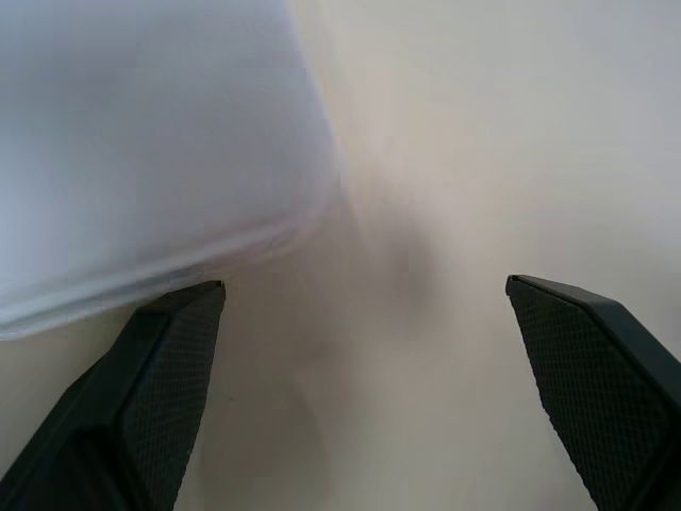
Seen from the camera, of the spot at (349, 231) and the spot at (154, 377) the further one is the spot at (349, 231).
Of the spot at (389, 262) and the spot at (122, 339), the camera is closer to the spot at (122, 339).
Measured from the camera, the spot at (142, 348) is 6.4 cm away.
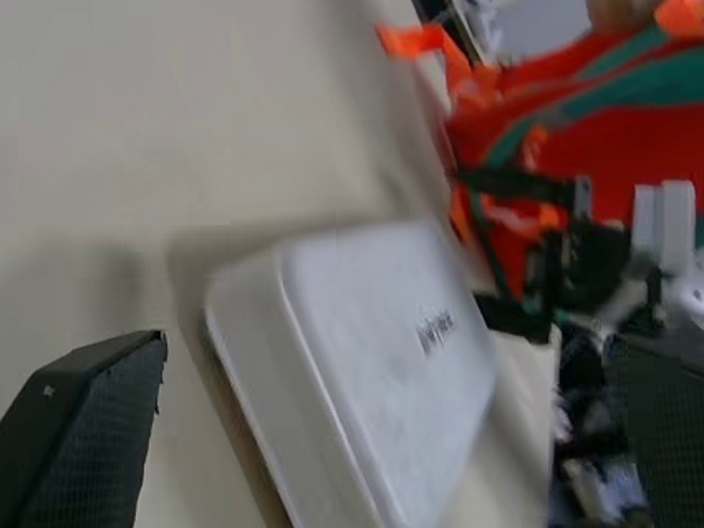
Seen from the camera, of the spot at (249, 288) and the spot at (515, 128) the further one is the spot at (515, 128).
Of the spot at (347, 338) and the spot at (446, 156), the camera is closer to the spot at (347, 338).
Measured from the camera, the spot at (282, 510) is 18.4 cm away.
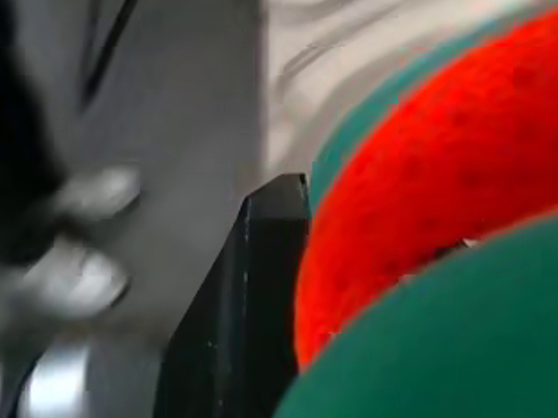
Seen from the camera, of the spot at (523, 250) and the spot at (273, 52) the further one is the spot at (273, 52).
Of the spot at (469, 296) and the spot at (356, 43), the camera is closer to the spot at (469, 296).
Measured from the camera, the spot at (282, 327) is 7.3 cm away.
